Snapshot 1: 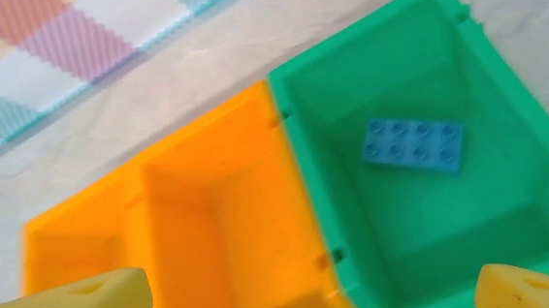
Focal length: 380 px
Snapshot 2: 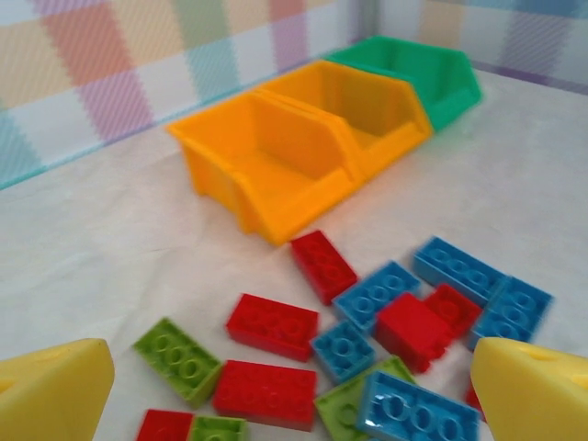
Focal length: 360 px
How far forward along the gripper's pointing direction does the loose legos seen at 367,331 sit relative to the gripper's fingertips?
12.6 centimeters
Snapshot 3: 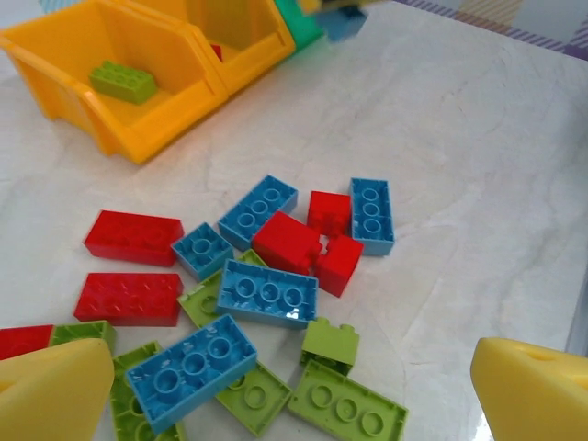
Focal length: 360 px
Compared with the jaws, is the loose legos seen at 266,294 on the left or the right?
Left
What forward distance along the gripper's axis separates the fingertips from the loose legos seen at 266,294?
12.4 centimeters
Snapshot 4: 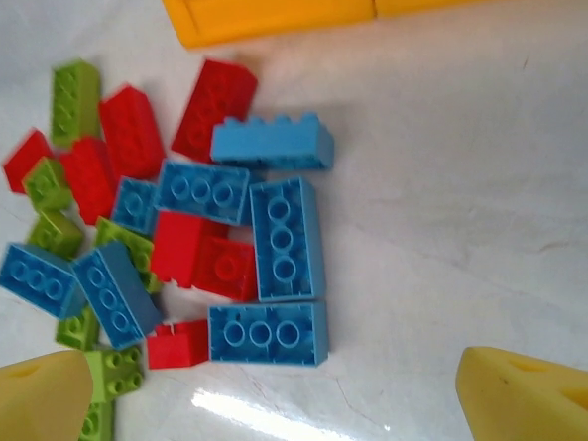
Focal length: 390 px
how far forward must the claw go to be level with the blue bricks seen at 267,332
9.7 centimeters
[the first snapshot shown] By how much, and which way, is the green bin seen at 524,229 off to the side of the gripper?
12.8 centimeters to the right
